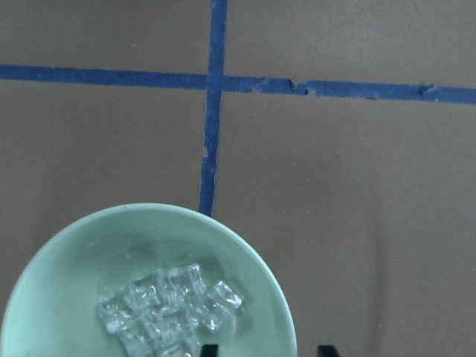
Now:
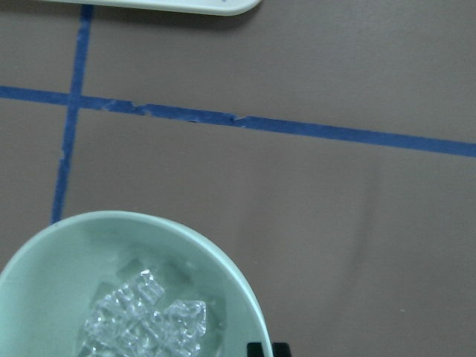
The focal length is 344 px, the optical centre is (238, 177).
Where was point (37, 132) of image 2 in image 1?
[169, 126]
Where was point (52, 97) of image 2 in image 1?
[185, 80]
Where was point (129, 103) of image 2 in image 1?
[287, 80]
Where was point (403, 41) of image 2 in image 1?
out of view
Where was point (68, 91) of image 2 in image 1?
[206, 72]
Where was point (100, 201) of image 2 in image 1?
[260, 207]
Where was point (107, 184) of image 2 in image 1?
[267, 185]
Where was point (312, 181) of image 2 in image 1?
out of view
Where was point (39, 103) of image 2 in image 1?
[168, 88]
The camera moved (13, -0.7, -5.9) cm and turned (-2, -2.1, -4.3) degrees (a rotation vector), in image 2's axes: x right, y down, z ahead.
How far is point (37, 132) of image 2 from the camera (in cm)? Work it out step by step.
In image 1: (169, 126)
Lens distortion: small
With the camera's turn undone = (169, 126) rotated by (2, 2.1, 4.3) degrees = (186, 109)
Disparity in x = 186 − 37 = 149 px
Pixels from centre = 186 − 238 = -52 px
Depth = (focal length × move right − pixels from centre × move ahead) ÷ disparity = (344 × 13 − (-52) × (-5.9)) ÷ 149 = (4472 − 306.8) ÷ 149 = 4165.2 ÷ 149 = 28.0 cm
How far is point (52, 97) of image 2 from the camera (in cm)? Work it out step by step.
In image 1: (185, 80)
Lens distortion: small
With the camera's turn undone = (185, 80) rotated by (2, 2.1, 4.3) degrees = (205, 64)
Disparity in x = 205 − 52 = 153 px
Pixels from centre = 205 − 238 = -33 px
Depth = (focal length × move right − pixels from centre × move ahead) ÷ disparity = (344 × 13 − (-33) × (-5.9)) ÷ 153 = (4472 − 194.7) ÷ 153 = 4277.3 ÷ 153 = 28.0 cm
